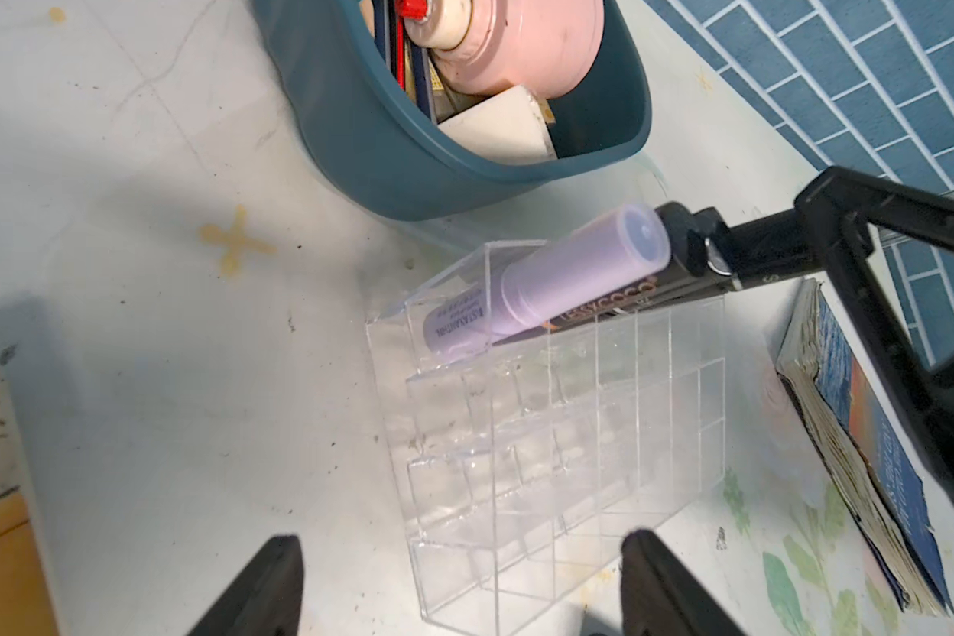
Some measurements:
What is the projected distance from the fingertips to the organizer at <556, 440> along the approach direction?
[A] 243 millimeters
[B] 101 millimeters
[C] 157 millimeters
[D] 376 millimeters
[B] 101 millimeters

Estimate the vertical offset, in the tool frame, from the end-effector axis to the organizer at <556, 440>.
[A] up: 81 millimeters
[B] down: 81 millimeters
[B] down: 81 millimeters

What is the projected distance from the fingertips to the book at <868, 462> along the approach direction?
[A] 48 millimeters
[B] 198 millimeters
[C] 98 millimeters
[B] 198 millimeters

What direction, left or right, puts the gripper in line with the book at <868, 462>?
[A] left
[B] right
[B] right

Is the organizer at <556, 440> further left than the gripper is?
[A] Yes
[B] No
[B] No

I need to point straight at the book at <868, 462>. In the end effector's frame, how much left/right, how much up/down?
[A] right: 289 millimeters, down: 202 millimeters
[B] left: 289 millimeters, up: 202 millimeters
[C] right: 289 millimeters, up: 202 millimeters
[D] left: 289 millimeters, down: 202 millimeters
[A] right: 289 millimeters, down: 202 millimeters

